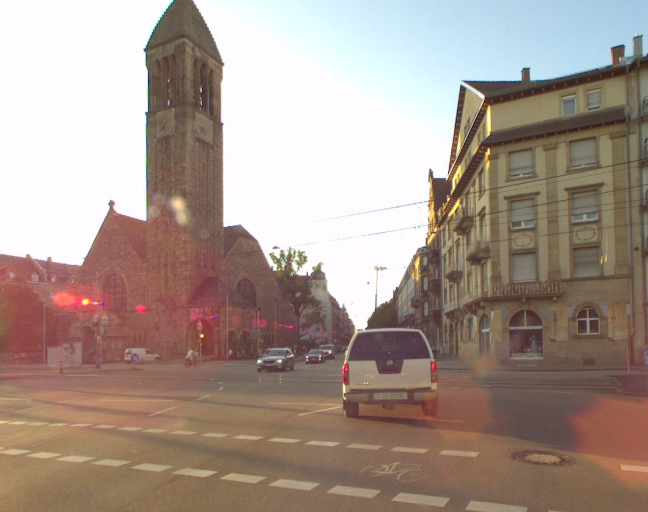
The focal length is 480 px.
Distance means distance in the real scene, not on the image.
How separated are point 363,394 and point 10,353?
91.2 meters

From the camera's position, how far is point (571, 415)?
876cm

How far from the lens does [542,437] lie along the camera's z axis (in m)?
6.74

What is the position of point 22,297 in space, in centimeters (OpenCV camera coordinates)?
(-4113, 616, 6973)

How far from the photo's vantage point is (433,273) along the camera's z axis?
62.4 metres

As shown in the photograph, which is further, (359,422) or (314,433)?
(359,422)

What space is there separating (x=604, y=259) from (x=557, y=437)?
2676 centimetres

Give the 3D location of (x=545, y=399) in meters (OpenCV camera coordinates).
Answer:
(5.70, 3.58, 11.33)

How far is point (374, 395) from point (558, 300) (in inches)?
1031

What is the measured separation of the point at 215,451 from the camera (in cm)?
680

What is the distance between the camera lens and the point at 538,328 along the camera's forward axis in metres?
30.6

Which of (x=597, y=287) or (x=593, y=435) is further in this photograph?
(x=597, y=287)

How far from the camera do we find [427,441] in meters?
6.91

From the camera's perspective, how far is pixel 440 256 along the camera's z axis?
2222 inches

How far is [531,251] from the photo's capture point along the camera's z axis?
1242 inches

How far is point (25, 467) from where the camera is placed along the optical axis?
640 centimetres

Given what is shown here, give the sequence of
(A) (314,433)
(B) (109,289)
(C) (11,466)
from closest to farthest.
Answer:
(C) (11,466)
(A) (314,433)
(B) (109,289)

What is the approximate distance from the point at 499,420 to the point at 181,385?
15.0 metres

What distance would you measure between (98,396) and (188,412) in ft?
23.1

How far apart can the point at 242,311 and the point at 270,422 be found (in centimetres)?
5372

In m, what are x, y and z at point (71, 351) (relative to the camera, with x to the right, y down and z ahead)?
(-20.87, 8.06, 41.09)

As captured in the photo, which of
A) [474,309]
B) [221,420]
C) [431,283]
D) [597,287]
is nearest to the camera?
[221,420]

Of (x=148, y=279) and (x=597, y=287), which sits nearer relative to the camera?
(x=597, y=287)
